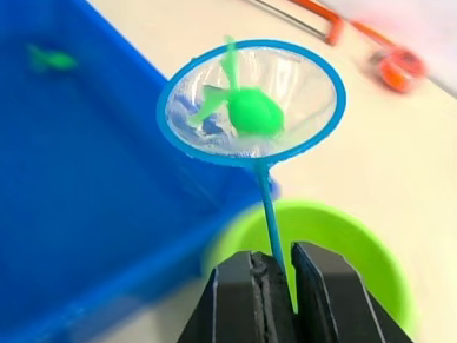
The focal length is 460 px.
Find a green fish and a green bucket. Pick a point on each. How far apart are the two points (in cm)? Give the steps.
Green fish: pixel (44, 59), depth ≈ 40.6 cm
Green bucket: pixel (382, 277), depth ≈ 29.3 cm
Difference in the image plane ≈ 32.0 cm
Depth difference = 40.6 - 29.3 = 11.3 cm
Straight-line distance = √(difference in the image plane² + depth difference²) = √(32.0² + 11.3²) = 33.9 cm
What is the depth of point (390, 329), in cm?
6.7
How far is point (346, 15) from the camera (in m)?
0.649
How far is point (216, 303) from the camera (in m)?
0.069
